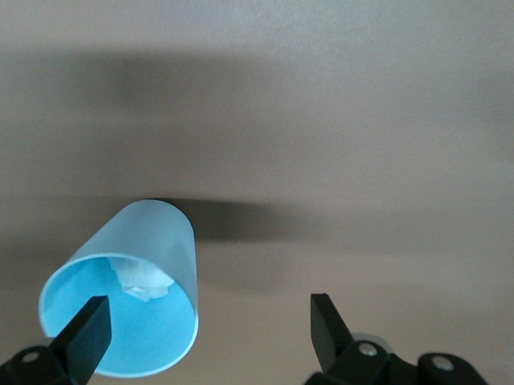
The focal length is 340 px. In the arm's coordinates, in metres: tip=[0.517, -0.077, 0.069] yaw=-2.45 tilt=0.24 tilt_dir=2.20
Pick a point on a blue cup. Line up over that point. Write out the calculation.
Blue cup: at (150, 235)
Where the gripper would land: (218, 221)
Gap right in the picture ≈ -0.033 m
Gap up in the picture ≈ 0.022 m (measured parallel to the ground, though from here the point appears below the landing spot)
Picture right, in the arm's axes = (cos(yaw), sin(yaw)) = (cos(-2.45), sin(-2.45)) = (-0.770, -0.638)
Picture up, in the arm's axes = (-sin(yaw), cos(yaw)) = (0.638, -0.770)
Move = gap right * picture right + gap up * picture up = -0.033 * (-0.770, -0.638) + 0.022 * (0.638, -0.770) = (0.039, 0.004) m
New position = tip + move = (0.517, -0.077) + (0.039, 0.004) = (0.556, -0.073) m
Distance to move = sqrt(0.039^2 + 0.004^2) = 0.039 m
Lined up already (within 0.02 m)? 0.039 >= 0.02, so no
